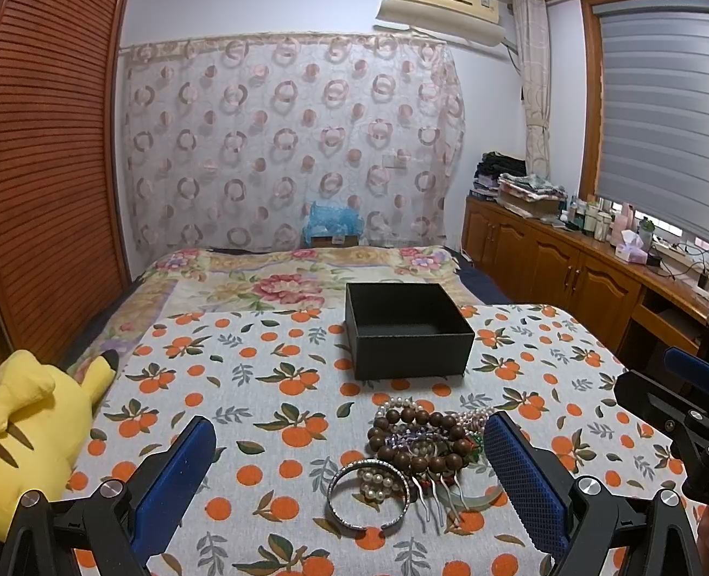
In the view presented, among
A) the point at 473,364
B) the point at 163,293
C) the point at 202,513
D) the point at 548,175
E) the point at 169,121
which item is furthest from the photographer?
the point at 548,175

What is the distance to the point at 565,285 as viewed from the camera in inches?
56.15

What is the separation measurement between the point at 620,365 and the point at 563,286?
1.258 m

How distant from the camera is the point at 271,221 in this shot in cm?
217.5

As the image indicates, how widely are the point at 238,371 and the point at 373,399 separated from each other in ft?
0.504

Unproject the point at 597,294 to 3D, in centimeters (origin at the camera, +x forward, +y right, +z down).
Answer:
(122.2, 109.7, -0.2)

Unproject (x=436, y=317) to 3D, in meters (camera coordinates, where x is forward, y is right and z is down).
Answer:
(0.451, 0.113, 0.040)

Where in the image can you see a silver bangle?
[367,497]

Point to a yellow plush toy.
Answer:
[25, 431]

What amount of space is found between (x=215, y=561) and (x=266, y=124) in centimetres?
220.9

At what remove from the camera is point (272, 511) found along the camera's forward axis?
0.201 metres

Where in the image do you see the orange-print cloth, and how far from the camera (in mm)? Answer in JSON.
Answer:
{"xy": [264, 410], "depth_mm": 300}

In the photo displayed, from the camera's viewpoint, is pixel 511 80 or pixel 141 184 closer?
pixel 141 184

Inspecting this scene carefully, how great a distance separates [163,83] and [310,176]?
123.8 centimetres

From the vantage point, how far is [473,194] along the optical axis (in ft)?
7.621

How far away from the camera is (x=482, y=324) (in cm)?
46.8

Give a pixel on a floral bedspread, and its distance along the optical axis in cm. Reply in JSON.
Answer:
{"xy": [291, 279], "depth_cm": 132.7}

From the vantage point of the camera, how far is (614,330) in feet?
3.655

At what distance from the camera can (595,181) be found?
1.626 meters

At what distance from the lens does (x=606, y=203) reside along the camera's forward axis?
5.227 feet

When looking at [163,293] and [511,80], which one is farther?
[511,80]
